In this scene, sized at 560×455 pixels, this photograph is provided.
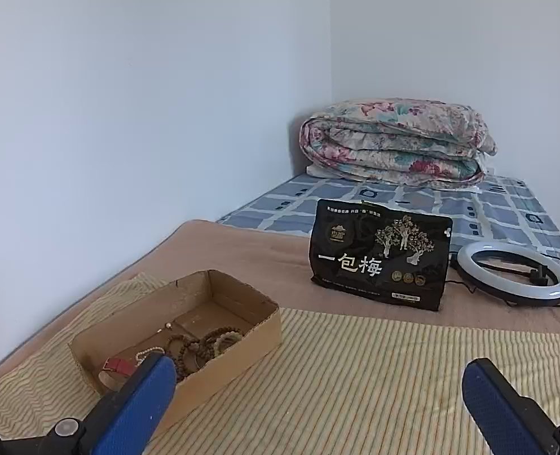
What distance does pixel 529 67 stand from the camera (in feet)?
3.98

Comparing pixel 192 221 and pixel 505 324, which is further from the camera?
pixel 192 221

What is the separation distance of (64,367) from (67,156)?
36.7 centimetres

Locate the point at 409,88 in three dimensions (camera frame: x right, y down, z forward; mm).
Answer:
(616, -696, 1531)

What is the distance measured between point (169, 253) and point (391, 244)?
1.579ft

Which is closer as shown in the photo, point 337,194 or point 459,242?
point 459,242

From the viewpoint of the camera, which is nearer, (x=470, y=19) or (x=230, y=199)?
(x=230, y=199)

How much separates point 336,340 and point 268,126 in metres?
0.91

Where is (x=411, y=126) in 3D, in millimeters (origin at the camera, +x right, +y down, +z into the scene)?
(458, -367, 1138)

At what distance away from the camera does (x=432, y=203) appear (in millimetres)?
1053

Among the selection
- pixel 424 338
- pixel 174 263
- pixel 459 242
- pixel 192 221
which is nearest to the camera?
pixel 424 338

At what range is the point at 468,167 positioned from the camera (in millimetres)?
1131

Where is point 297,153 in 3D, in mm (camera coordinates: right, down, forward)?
(70, -315, 1445)

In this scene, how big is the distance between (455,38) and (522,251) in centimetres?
122.5

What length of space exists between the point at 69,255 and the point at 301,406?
1.664 feet

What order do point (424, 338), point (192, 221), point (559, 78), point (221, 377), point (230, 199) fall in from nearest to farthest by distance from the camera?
point (221, 377)
point (424, 338)
point (192, 221)
point (230, 199)
point (559, 78)

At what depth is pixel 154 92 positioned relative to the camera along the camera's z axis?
71.9cm

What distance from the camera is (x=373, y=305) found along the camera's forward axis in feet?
1.78

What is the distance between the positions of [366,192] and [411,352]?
0.80m

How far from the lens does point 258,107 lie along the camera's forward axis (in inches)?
43.91

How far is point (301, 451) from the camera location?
0.30 meters

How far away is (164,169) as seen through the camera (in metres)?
0.79

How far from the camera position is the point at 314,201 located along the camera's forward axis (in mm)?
1102
